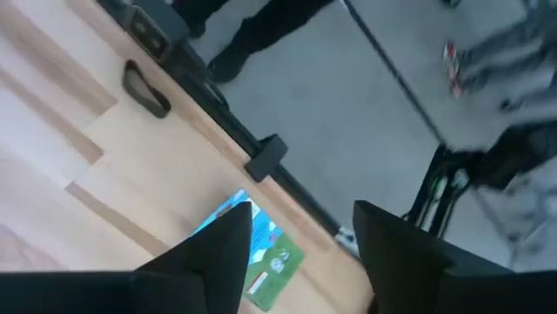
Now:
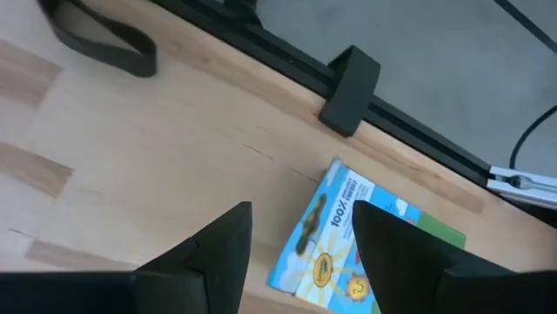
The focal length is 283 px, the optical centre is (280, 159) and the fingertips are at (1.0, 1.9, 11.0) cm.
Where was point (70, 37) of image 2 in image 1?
[130, 88]
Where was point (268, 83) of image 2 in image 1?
[221, 139]
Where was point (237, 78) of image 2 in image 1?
[205, 131]
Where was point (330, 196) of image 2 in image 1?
[232, 206]
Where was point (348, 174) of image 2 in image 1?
[247, 199]
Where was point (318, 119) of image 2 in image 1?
[244, 167]
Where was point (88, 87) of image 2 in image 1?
[128, 114]
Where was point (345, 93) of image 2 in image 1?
[263, 158]
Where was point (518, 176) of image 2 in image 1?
[352, 235]
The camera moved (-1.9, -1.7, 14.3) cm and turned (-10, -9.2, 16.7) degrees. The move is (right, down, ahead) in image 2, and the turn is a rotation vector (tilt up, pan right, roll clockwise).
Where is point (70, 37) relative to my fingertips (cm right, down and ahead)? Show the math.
In image 1: (130, 88)
Lens distortion: small
With the camera's turn undone = (130, 88) rotated by (10, 9.2, -16.7) degrees = (158, 80)
Disparity in x = 158 - 70 = 88 px
Pixels from centre = 158 - 280 = -122 px
Depth = (focal length * move right - pixels from centre * move ahead) / disparity = (283 * (-1.9) - (-122) * 14.3) / 88 = (-537.7 - (-1744.6)) / 88 = 1206.9 / 88 = 13.7 cm
Right of the camera = (x - centre x) * depth / focal length = (70 - 280) * 13.7 / 283 = -10.2 cm
Down from the camera = (y - centre y) * depth / focal length = (37 - 159) * 13.7 / 283 = -5.9 cm
From the fingertips = (right, down, depth) - fingertips = (-10.2, -5.9, 13.7) - (1.0, 1.9, 11.0) = (-11.2, -7.8, 2.7) cm
Would closing now pinch that exact spot? no
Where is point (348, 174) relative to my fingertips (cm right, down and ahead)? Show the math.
In image 1: (247, 199)
Lens distortion: small
With the camera's turn undone = (247, 199) rotated by (10, 9.2, -16.7) degrees = (298, 151)
Disparity in x = 298 - 348 = -50 px
Pixels from centre = 298 - 280 = 18 px
Depth = (focal length * move right - pixels from centre * move ahead) / disparity = (283 * (-1.9) - 18 * 14.3) / (-50) = (-537.7 - 257.4) / (-50) = -795.1 / (-50) = 15.9 cm
Right of the camera = (x - centre x) * depth / focal length = (348 - 280) * 15.9 / 283 = 3.8 cm
Down from the camera = (y - centre y) * depth / focal length = (174 - 159) * 15.9 / 283 = 0.8 cm
From the fingertips = (right, down, depth) - fingertips = (3.8, 0.8, 15.9) - (1.0, 1.9, 11.0) = (2.8, -1.1, 4.9) cm
Would closing now pinch that exact spot? no
